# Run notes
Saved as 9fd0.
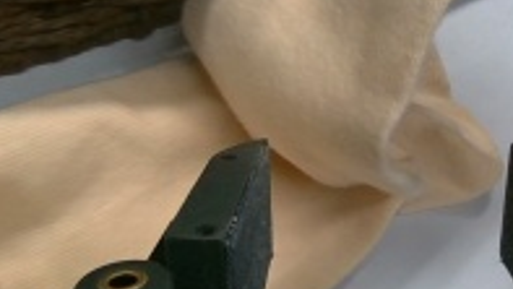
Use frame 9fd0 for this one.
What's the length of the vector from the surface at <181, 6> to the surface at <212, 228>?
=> 5.2 inches
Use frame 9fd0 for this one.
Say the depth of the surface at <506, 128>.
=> 8.3 inches
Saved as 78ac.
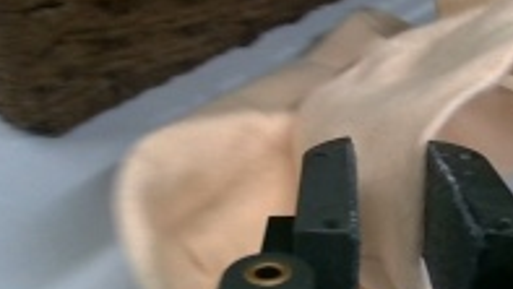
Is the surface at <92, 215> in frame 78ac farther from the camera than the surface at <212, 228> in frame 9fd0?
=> yes
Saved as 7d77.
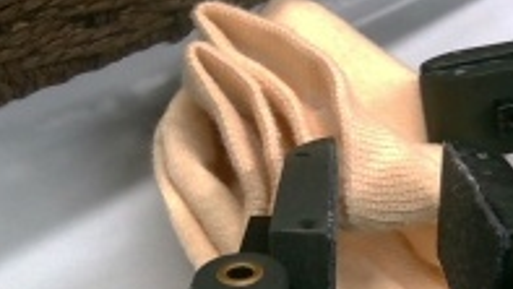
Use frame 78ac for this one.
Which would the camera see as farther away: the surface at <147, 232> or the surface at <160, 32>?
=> the surface at <160, 32>
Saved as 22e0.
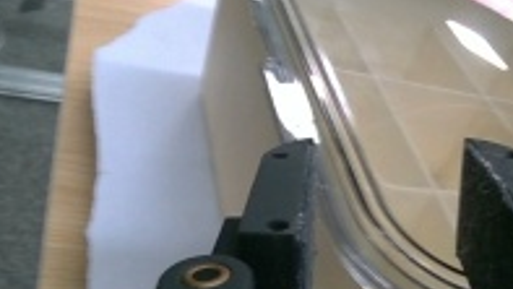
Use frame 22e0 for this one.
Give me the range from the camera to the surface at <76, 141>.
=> 9.7 inches
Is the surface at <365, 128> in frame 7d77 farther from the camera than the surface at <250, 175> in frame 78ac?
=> no
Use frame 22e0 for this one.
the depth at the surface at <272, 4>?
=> 6.9 inches
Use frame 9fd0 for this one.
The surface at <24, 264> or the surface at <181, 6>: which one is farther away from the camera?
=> the surface at <181, 6>
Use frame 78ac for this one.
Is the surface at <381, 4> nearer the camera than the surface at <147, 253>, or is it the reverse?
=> the surface at <147, 253>
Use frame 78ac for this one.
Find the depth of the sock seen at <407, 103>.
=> 4.6 inches
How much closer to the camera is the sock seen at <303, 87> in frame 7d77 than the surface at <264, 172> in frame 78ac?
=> 1.5 inches
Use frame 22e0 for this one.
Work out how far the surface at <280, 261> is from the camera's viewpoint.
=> 3.0 inches
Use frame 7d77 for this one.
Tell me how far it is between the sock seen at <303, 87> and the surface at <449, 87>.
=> 1.8 inches
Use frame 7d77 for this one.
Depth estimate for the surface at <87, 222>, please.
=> 5.4 inches
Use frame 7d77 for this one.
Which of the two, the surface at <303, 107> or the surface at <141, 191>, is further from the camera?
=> the surface at <141, 191>
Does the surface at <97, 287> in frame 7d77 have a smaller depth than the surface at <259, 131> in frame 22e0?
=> yes
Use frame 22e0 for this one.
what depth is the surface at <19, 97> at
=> 49.0 inches
